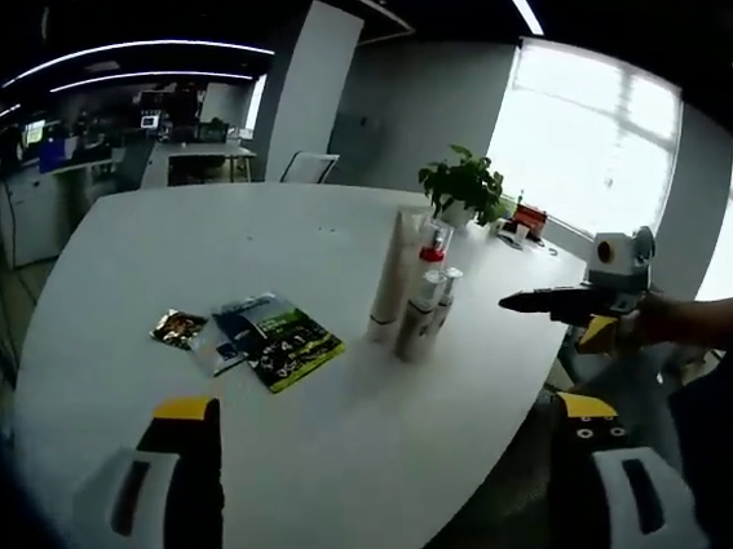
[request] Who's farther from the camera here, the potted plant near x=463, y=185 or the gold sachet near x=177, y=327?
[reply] potted plant
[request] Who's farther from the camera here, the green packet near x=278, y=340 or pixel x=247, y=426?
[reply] green packet near x=278, y=340
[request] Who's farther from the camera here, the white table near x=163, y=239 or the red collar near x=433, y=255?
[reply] white table
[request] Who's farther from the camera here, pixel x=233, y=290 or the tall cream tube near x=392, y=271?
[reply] pixel x=233, y=290
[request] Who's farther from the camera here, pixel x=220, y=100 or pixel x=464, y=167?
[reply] pixel x=220, y=100
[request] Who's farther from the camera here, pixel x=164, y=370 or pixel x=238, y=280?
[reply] pixel x=238, y=280
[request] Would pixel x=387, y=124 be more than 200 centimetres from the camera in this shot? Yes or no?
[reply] Yes.
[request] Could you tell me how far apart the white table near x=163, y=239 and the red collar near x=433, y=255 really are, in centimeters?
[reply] 55.4
